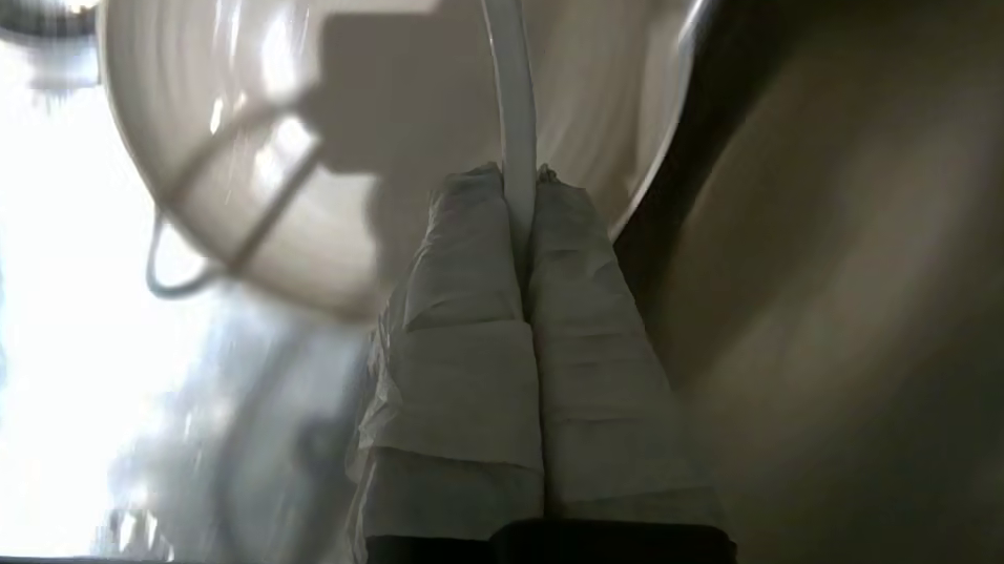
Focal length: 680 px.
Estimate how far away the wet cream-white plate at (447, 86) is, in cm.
24.7
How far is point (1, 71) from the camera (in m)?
0.239
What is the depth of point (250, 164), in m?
0.251
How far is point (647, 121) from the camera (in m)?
0.263
